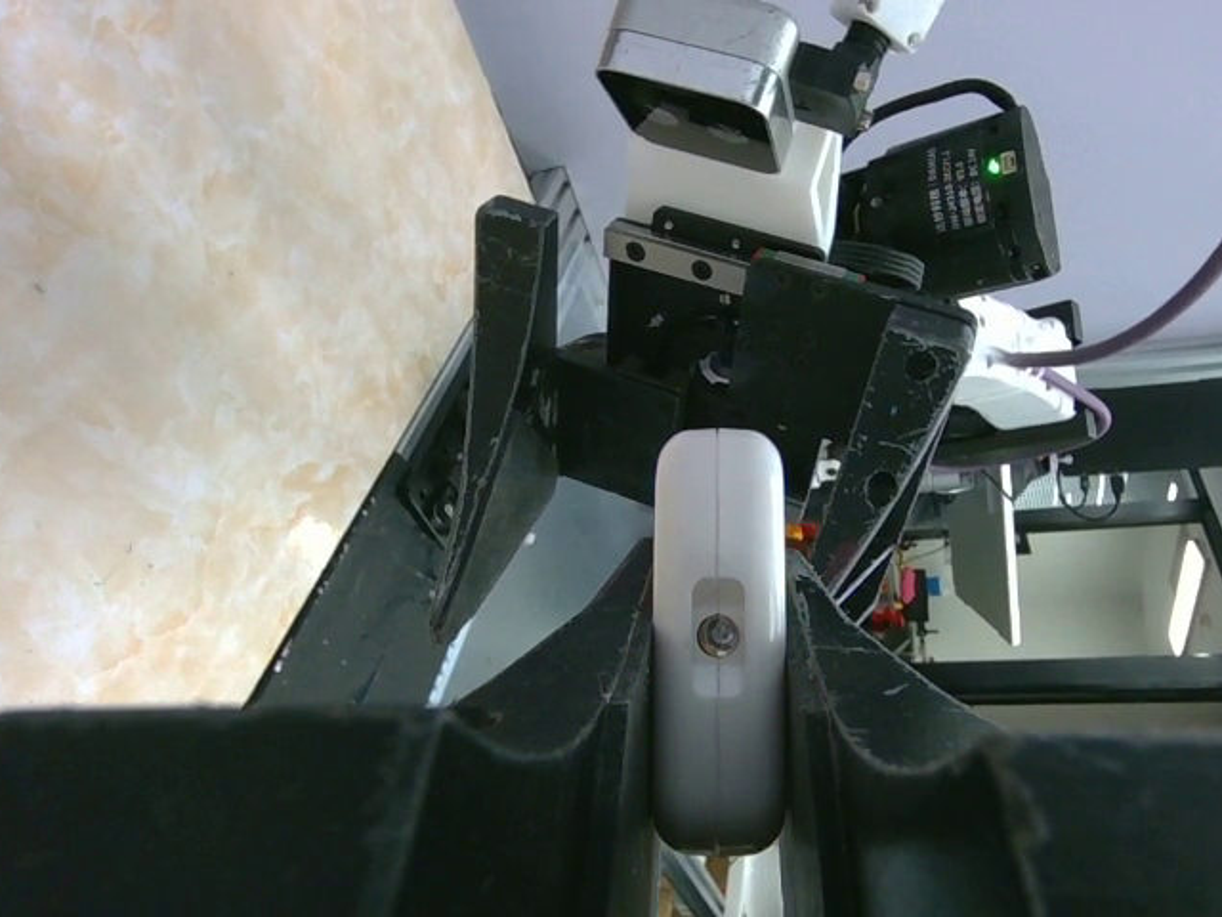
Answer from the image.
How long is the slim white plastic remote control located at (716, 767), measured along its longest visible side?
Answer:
Approximately 5.1 cm
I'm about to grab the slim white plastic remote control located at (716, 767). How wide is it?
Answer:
Approximately 1.6 cm
